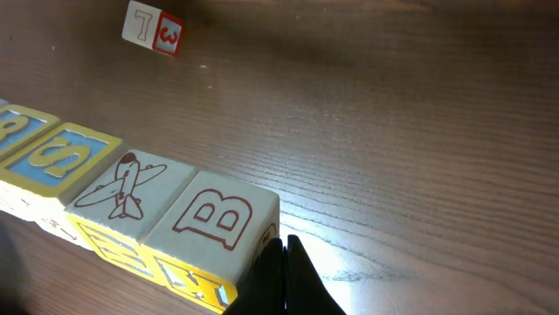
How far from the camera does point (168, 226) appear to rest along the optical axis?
3.23 inches

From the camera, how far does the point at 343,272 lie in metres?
0.22

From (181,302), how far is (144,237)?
0.759 ft

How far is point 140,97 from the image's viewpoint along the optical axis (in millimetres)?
259

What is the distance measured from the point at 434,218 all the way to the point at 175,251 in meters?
0.18

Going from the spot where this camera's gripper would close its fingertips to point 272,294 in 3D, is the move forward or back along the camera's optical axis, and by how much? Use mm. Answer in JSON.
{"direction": "back", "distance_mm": 34}

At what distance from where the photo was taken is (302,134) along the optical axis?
0.22m

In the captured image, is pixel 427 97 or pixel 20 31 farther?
pixel 20 31

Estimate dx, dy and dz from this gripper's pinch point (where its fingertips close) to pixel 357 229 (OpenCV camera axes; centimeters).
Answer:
(6.1, 2.0, 11.8)

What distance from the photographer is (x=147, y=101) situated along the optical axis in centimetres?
25.8

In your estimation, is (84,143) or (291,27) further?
(291,27)

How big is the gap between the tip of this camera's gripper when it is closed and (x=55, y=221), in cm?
7.7

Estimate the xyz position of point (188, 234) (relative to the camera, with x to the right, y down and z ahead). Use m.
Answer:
(-0.025, 0.022, 0.080)

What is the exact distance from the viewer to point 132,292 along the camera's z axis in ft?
0.95

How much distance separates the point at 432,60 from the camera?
185 millimetres

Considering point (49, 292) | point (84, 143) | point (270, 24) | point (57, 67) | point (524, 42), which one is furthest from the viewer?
point (49, 292)

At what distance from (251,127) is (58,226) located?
0.15 m

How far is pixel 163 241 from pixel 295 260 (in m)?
0.04

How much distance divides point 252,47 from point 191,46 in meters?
0.06

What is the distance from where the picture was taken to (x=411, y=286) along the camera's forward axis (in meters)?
0.20

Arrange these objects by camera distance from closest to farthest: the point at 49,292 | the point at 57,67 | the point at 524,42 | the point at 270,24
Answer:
the point at 524,42 → the point at 270,24 → the point at 57,67 → the point at 49,292

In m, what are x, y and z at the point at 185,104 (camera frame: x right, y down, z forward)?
(-0.079, -0.045, 0.246)

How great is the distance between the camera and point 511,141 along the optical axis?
0.579 feet

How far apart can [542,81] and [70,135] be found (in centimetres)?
24.9

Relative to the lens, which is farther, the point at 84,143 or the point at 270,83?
the point at 270,83

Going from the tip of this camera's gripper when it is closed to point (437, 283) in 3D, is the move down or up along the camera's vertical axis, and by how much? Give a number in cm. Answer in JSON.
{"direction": "down", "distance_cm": 5.6}

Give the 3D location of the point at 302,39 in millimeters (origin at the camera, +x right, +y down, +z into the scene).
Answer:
(19, -86, 209)
